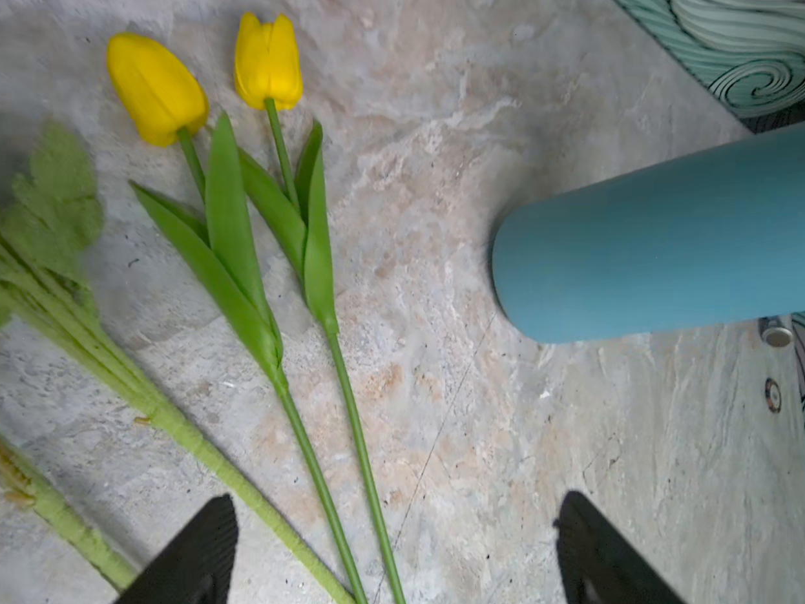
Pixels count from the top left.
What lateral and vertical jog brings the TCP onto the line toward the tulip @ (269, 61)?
2.6 inches to the left, 2.9 inches up
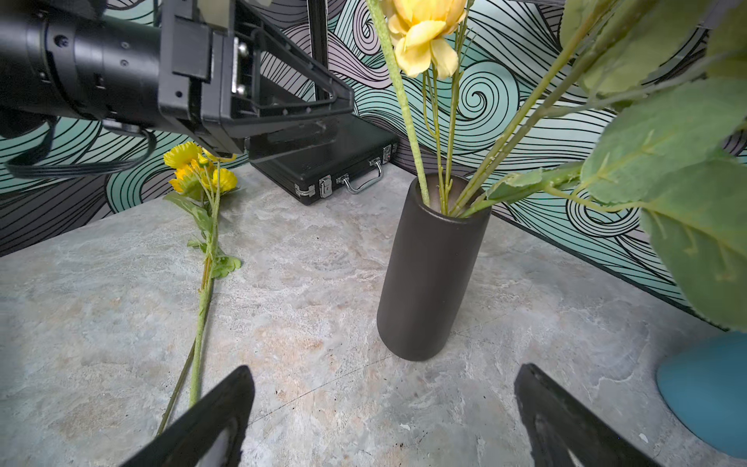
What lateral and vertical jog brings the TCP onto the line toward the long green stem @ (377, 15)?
0.2 inches to the left, 5.1 inches up
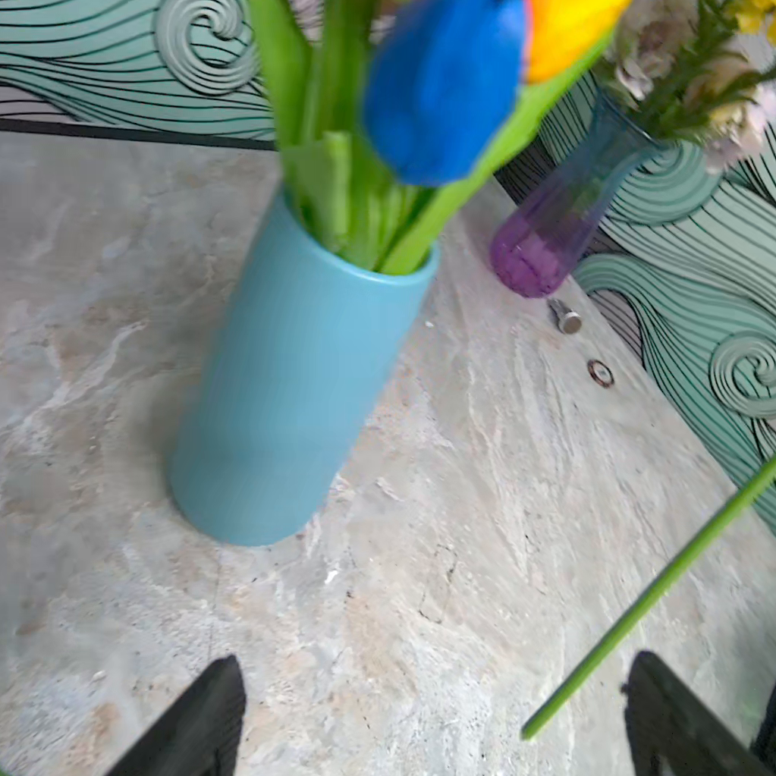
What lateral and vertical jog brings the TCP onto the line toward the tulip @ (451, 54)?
0.1 inches to the right, 3.8 inches up
